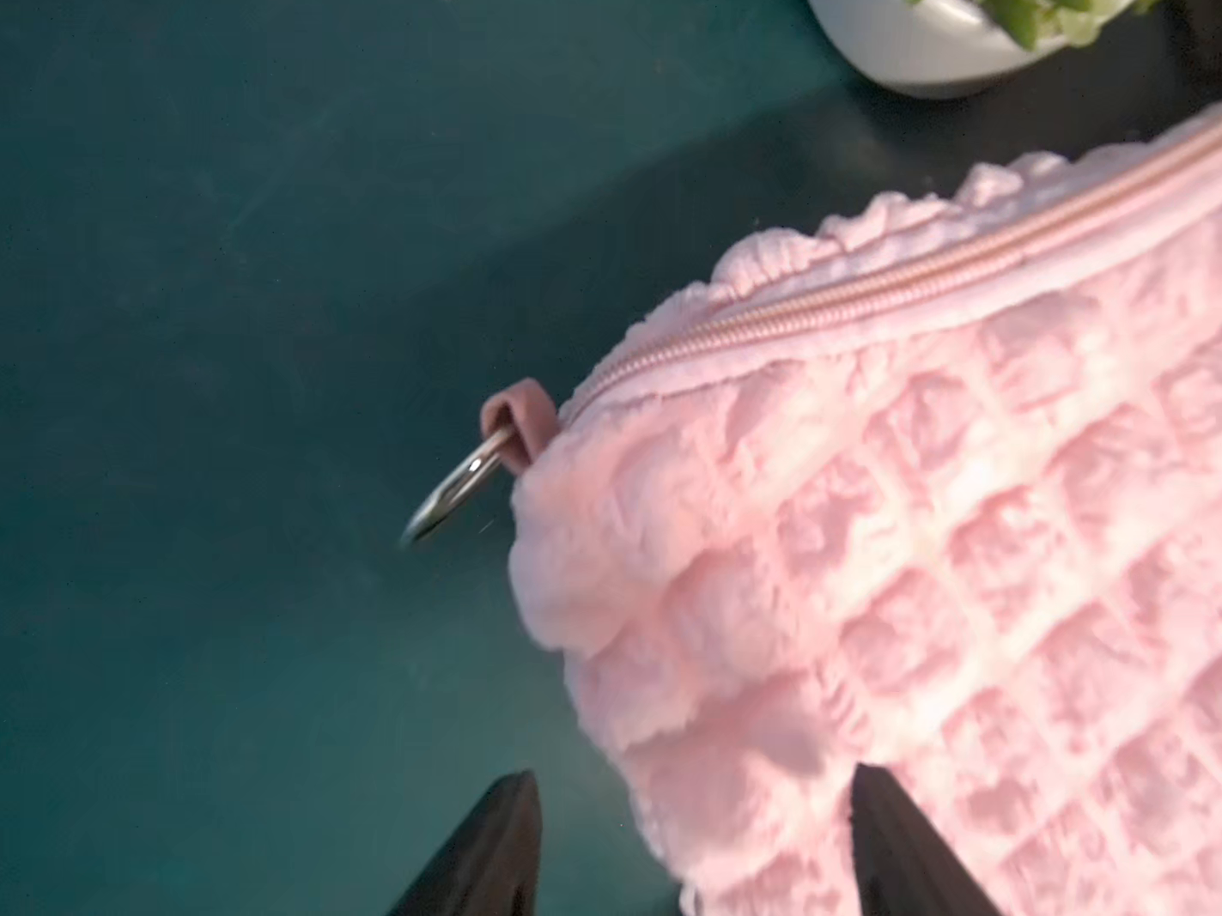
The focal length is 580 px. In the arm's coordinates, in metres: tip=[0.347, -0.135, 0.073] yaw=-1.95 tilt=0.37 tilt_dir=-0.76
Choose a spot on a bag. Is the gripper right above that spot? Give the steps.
Bag: pixel (1042, 500)
Going straight down, the gripper lands at: (692, 746)
Error right in the image ≈ 0.069 m
Error up in the image ≈ 0.037 m
Image right, in the arm's axes = (cos(yaw), sin(yaw)) = (cos(-1.95), sin(-1.95)) = (-0.370, -0.929)
Image up, in the arm's axes = (-sin(yaw), cos(yaw)) = (0.929, -0.370)
Move = error right · image right + error up · image up = 0.069 · (-0.370, -0.929) + 0.037 · (0.929, -0.370) = (0.009, -0.078) m
Goal = tip + move = (0.347, -0.135) + (0.009, -0.078) = (0.356, -0.213) m
Distance to move = √(0.009² + (-0.078)²) = 0.079 m
Lined up (within 0.02 m)? 0.079 ≥ 0.02, so no
